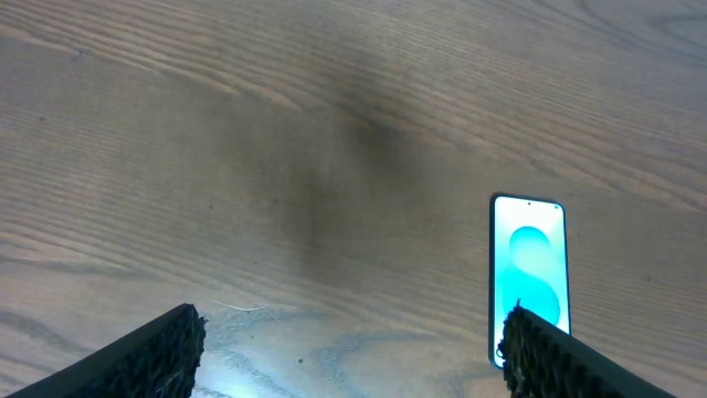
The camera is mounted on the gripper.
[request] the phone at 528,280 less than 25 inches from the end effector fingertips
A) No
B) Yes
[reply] B) Yes
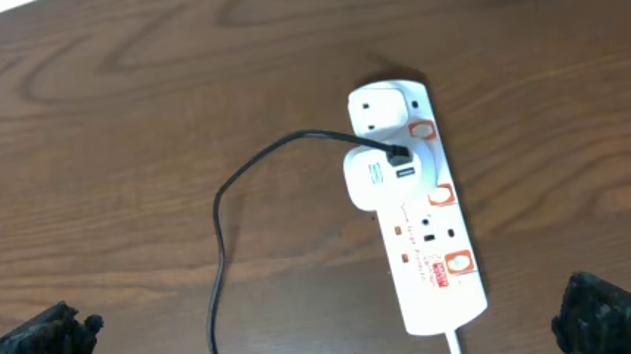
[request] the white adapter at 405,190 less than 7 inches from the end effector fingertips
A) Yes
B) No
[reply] B) No
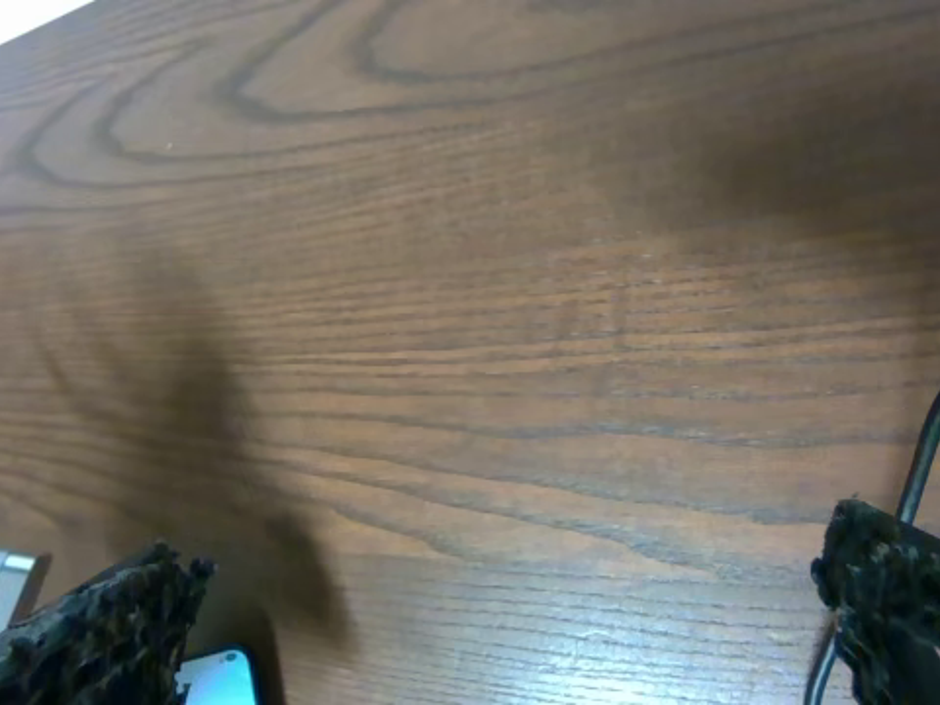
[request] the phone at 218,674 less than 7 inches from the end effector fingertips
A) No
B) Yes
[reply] A) No
